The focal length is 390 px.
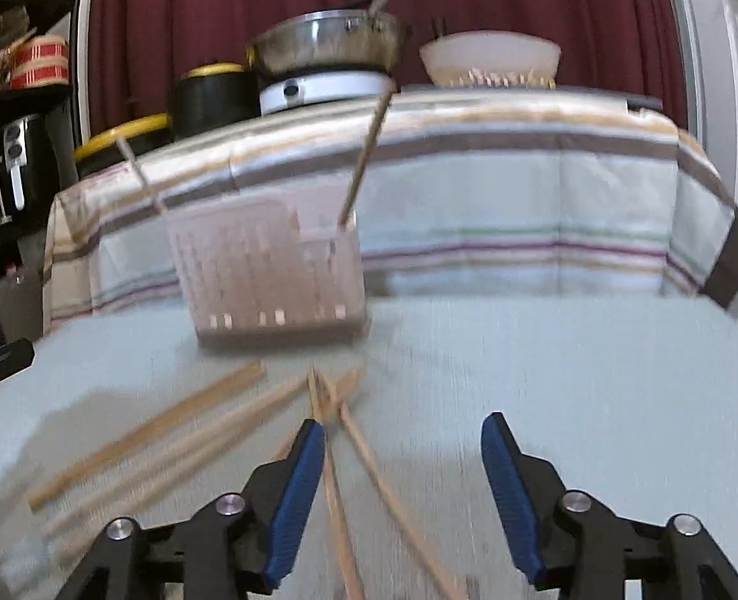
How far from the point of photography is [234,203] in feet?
1.031

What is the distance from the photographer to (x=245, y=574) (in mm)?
59

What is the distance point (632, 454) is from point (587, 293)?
328mm

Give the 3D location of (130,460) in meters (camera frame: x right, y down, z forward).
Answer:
(-0.180, 0.113, 0.231)

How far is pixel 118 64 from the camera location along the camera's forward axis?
0.924 m

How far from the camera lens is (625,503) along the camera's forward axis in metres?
0.149

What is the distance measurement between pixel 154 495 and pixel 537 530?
0.770 feet

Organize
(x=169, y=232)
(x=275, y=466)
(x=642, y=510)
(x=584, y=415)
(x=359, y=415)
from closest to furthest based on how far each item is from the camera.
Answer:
(x=275, y=466) → (x=642, y=510) → (x=584, y=415) → (x=359, y=415) → (x=169, y=232)

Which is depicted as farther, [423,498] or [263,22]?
[263,22]

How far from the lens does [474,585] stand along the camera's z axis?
5.16 inches

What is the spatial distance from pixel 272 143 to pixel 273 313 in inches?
11.53

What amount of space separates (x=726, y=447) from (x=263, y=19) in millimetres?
1307

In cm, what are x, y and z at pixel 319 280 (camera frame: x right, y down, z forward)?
(-4.3, -1.7, 33.8)

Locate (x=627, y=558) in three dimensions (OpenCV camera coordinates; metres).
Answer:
(0.051, 0.051, 0.052)

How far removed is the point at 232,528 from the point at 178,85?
85.2cm

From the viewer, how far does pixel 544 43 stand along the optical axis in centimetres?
44.9

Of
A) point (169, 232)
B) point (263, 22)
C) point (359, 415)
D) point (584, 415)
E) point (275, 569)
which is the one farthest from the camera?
point (263, 22)

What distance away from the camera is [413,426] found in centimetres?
23.9

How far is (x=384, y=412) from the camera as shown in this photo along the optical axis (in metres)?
0.257

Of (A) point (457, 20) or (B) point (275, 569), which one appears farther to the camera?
(A) point (457, 20)

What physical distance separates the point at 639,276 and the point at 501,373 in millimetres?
293

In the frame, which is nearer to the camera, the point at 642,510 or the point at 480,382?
the point at 642,510

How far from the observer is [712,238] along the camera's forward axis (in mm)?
361
